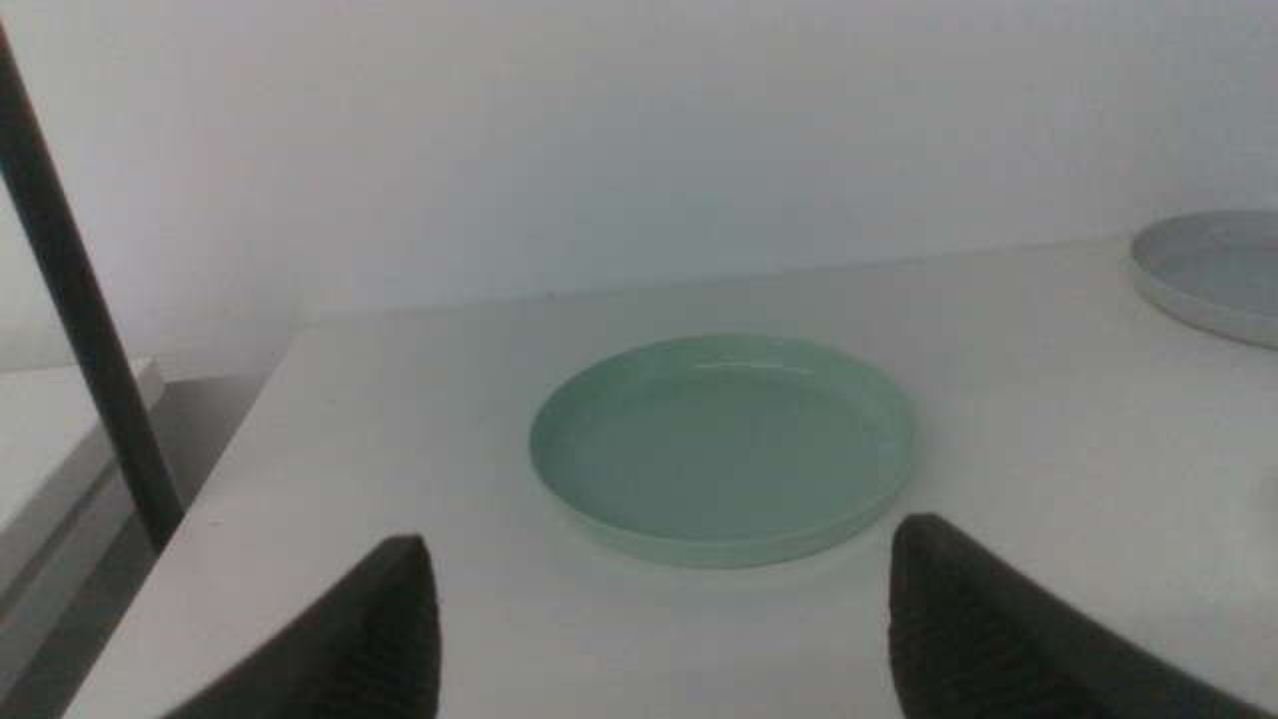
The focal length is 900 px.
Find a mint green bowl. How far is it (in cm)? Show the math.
Location: (721, 446)
Edge pixels: (532, 451), (913, 451)
Apparent size = 913 - 532 = 381 px
Physical size ≈ 18.5 cm
Distance from the camera = focal length · physical size / apparent size = 900 · 18.5 / 381 = 43.7 cm
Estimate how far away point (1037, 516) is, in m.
0.39
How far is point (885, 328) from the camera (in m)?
0.57
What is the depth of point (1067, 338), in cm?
53.9
